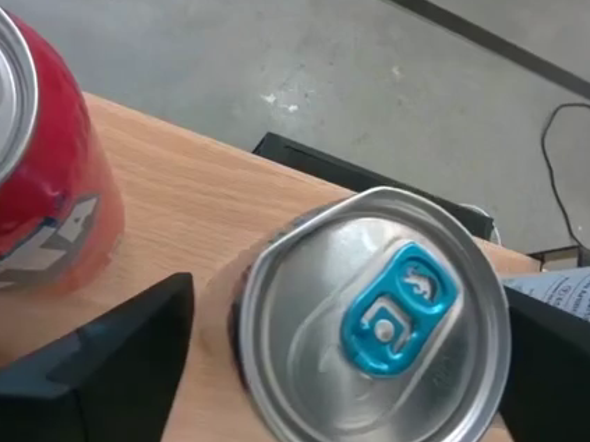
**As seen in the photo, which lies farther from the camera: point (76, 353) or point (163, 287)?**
point (163, 287)

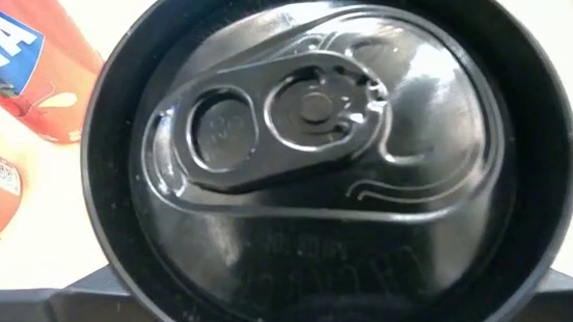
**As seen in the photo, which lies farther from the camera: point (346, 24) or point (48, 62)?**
point (48, 62)

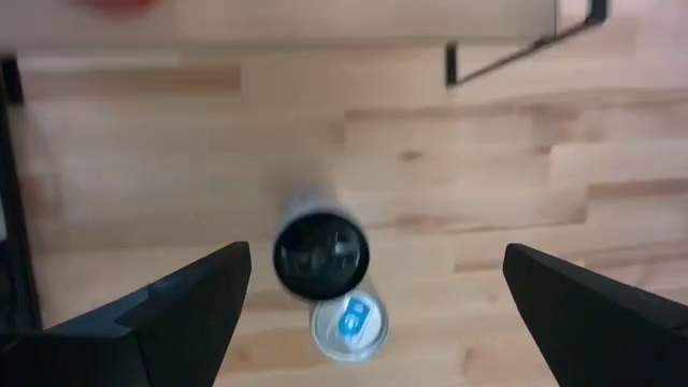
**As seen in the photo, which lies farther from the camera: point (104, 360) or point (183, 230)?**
point (183, 230)

